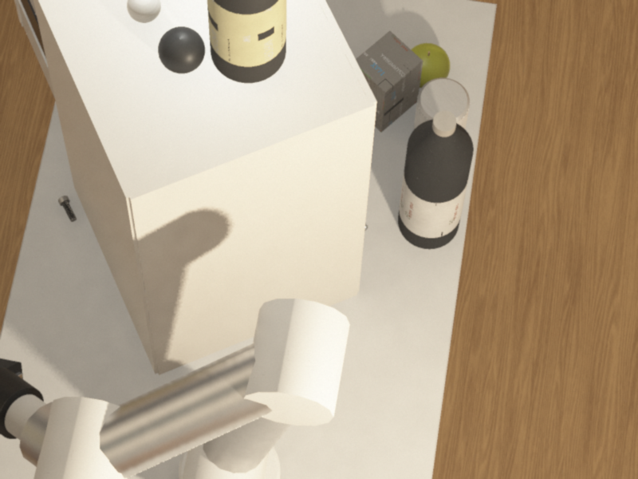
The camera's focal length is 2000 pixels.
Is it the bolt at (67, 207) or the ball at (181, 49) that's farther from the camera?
the bolt
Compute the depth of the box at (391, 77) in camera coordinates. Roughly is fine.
roughly 2.8 meters
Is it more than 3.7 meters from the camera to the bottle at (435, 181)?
no
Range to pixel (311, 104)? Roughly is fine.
roughly 2.3 meters
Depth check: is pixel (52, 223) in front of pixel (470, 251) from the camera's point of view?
yes
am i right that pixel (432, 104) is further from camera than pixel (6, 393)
yes
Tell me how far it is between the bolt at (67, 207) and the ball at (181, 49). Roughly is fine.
roughly 0.6 meters
